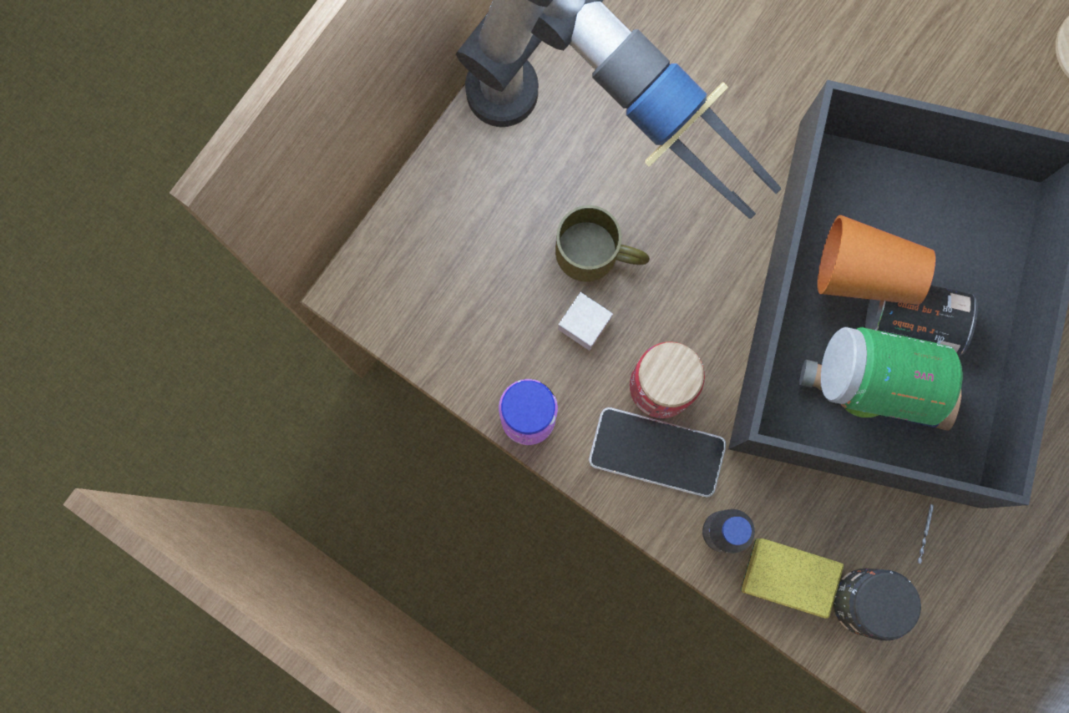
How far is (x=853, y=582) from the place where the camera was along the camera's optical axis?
1715mm

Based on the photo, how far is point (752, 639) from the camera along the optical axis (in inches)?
104.04

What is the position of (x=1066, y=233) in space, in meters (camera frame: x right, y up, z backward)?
(0.578, 0.134, -1.696)

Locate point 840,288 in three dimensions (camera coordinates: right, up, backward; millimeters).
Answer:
(334, 74, -1705)

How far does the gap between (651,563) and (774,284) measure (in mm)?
1022

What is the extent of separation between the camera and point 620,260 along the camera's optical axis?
1.815 metres

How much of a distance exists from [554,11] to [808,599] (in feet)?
2.380

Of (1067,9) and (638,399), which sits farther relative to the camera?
(1067,9)

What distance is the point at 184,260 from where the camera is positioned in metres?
2.716

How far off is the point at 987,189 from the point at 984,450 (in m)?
0.309

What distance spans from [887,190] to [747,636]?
1043mm

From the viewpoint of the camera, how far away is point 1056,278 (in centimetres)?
169.5

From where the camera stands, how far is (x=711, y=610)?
2648 millimetres

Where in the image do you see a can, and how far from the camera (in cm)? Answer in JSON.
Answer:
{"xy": [929, 318], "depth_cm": 175.3}

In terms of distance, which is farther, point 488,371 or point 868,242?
point 488,371

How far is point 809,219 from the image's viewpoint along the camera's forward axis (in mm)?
1841

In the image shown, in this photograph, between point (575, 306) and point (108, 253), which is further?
point (108, 253)

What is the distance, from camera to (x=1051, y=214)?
1770 millimetres
